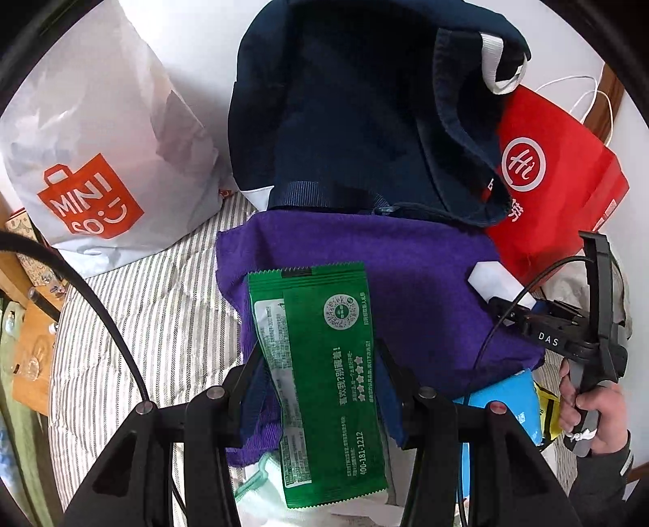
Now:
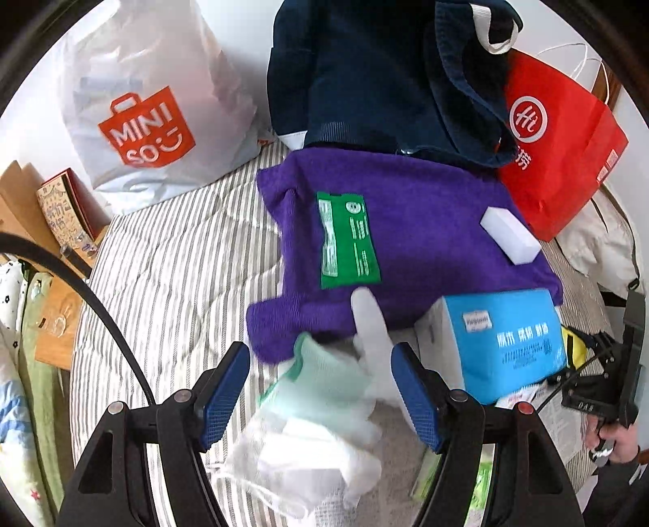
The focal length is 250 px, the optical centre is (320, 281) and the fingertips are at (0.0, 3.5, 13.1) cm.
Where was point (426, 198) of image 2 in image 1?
[401, 258]
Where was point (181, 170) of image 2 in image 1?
[132, 240]
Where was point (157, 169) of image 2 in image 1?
[106, 239]
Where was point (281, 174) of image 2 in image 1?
[240, 250]
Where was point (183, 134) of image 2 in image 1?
[127, 204]
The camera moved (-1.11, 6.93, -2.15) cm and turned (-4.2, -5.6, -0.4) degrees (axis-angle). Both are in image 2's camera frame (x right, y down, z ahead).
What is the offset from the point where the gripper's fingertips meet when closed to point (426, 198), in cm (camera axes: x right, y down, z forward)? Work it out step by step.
In image 1: (401, 258)
Lens distortion: too large to triangulate
Depth ≈ 29.7 cm
Right of the camera ≈ 14.0 cm
Down from the camera ≈ -11.2 cm
Offset = (right, down, depth) - fingertips = (14.0, -11.2, 29.7) - (0.0, 3.5, 13.1) = (14.0, -14.7, 16.6) cm
Between the fingers? no
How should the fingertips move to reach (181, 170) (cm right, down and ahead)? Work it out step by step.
In image 1: (132, 240)
Lens distortion: too large to triangulate
Depth ≈ 23.4 cm
Right of the camera ≈ -16.0 cm
Down from the camera ≈ -12.9 cm
Offset = (right, down, depth) - fingertips = (-16.0, -12.9, 23.4) - (0.0, 3.5, 13.1) = (-16.0, -16.4, 10.3) cm
Between the fingers? no
